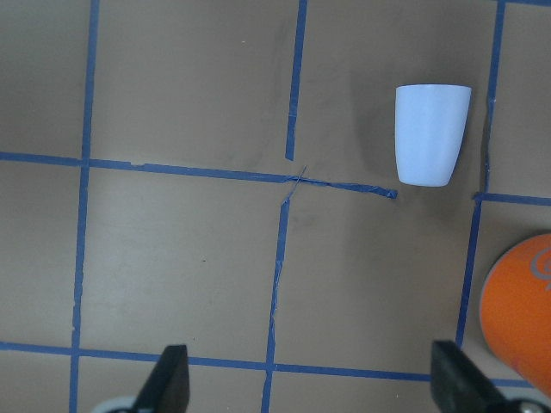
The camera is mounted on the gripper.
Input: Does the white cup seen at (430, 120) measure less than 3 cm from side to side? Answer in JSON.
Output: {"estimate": false}
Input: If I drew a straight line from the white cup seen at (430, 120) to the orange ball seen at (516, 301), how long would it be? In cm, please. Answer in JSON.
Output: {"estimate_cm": 21.5}
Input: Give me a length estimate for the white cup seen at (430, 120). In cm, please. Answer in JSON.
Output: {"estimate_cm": 10.6}
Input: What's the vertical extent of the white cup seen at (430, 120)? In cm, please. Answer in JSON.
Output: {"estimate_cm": 7.5}
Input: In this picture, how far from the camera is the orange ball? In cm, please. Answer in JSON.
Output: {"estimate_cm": 42.7}
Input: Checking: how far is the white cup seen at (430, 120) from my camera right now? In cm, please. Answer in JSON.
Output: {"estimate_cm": 41.8}
